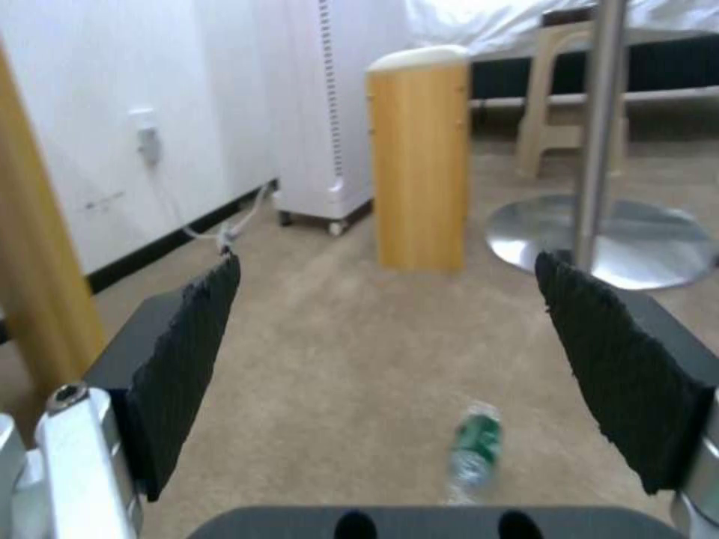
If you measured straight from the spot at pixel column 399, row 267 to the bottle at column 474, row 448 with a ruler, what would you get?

~557 millimetres

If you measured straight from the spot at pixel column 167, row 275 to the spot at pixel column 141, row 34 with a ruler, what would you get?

~579 millimetres

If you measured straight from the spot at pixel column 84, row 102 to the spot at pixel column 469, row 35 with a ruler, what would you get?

~1686 millimetres

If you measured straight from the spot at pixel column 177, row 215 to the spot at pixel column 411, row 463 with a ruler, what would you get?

~1139 millimetres

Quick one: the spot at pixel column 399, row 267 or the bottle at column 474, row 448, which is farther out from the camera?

the spot at pixel column 399, row 267

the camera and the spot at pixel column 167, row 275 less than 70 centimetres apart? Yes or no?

no

